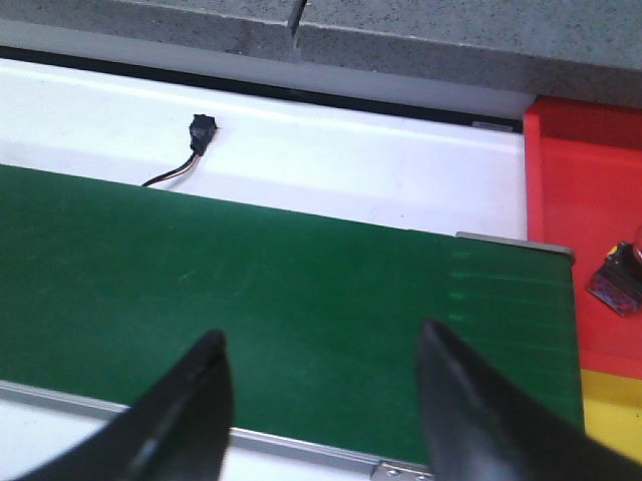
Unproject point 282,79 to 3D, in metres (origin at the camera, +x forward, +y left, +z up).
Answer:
(0.486, 0.035, 0.147)

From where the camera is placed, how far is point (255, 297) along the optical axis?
31.2 cm

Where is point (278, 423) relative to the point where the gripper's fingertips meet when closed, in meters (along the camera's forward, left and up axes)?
(0.157, 0.025, -0.075)

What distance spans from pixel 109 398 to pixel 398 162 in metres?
0.306

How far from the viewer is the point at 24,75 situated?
1.687 ft

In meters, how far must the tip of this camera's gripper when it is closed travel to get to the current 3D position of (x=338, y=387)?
0.177

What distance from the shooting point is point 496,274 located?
1.052 ft

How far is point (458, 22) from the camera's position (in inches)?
16.49

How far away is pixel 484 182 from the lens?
1.468ft

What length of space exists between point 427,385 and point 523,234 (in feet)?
1.150

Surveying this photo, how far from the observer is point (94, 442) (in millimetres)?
70

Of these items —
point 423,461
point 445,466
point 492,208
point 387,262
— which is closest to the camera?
point 445,466

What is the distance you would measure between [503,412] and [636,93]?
1.405ft

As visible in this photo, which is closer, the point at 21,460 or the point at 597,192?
the point at 21,460

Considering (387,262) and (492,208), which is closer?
(387,262)

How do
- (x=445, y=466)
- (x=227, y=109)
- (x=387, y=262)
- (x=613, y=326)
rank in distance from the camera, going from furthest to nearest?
(x=227, y=109) → (x=613, y=326) → (x=387, y=262) → (x=445, y=466)

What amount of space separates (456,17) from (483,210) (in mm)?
166

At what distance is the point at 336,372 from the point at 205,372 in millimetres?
208

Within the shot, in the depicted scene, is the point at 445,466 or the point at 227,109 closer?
the point at 445,466

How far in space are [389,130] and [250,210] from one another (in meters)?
0.198

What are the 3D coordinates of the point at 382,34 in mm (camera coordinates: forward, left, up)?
(410, -54, 161)

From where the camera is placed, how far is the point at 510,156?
0.464 meters

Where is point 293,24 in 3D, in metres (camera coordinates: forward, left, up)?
(0.417, 0.020, 0.172)

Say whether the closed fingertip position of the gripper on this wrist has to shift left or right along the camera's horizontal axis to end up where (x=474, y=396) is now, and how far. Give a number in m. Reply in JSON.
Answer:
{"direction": "right", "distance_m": 0.022}

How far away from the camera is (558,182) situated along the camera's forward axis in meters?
0.447

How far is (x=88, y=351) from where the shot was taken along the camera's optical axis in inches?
11.55

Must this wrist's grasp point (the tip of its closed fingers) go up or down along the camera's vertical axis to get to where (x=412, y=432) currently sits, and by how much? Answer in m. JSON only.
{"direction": "down", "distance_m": 0.079}
